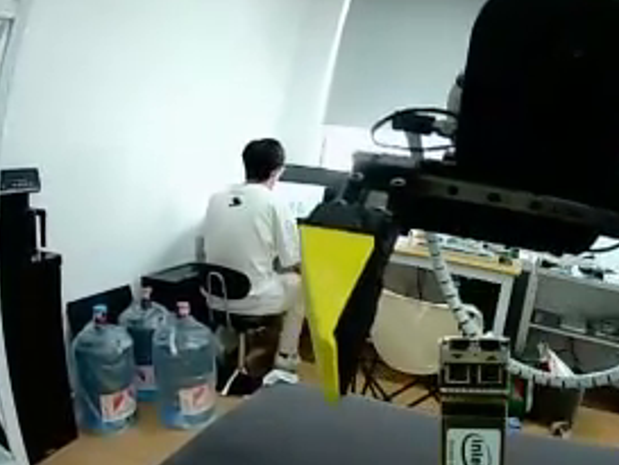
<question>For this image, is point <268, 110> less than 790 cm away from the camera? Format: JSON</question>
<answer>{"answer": true}</answer>
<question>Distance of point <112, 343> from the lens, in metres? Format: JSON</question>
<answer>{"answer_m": 1.738}</answer>
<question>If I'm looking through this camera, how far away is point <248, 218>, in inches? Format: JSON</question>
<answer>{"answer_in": 83.4}</answer>
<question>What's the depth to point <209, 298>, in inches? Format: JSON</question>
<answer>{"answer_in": 86.1}</answer>
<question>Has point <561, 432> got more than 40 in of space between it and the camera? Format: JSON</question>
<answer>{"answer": true}</answer>
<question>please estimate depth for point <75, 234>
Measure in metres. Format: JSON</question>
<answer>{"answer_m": 2.066}</answer>
